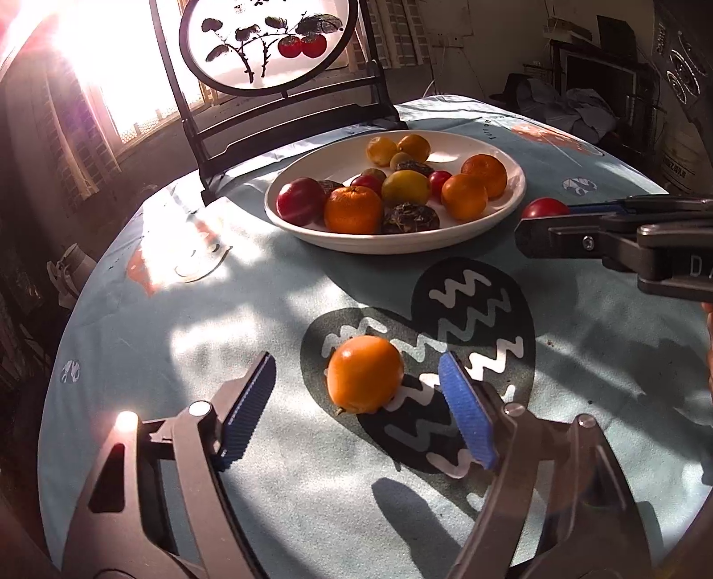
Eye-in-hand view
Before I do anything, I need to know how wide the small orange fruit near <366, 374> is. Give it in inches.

1.5 inches or so.

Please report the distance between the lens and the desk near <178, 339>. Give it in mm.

It's roughly 181 millimetres from the lens.

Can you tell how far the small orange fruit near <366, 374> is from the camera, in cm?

Somewhere near 11.6 centimetres.

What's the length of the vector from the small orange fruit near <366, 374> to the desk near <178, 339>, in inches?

The distance is about 6.3 inches.

